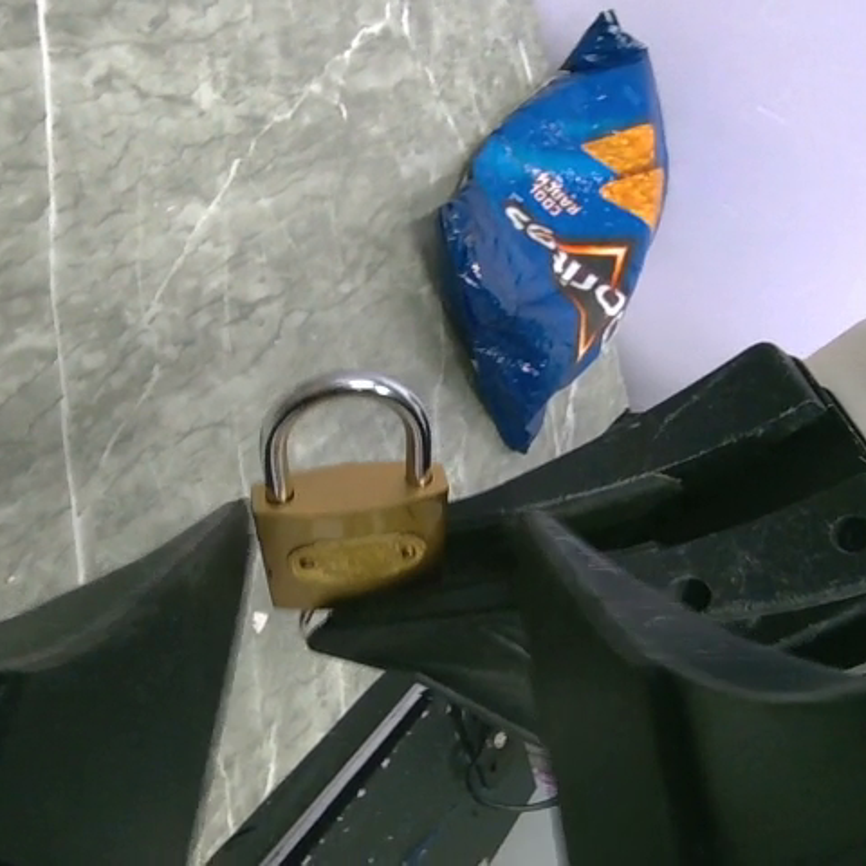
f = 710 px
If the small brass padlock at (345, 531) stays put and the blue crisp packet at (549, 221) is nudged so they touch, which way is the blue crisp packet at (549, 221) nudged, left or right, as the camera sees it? left
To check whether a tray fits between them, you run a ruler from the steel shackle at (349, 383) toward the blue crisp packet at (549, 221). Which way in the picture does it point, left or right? right
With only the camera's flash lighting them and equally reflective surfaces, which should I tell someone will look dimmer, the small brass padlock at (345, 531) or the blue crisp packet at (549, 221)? the blue crisp packet
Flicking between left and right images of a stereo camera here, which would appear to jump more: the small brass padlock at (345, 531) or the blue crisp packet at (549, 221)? the small brass padlock
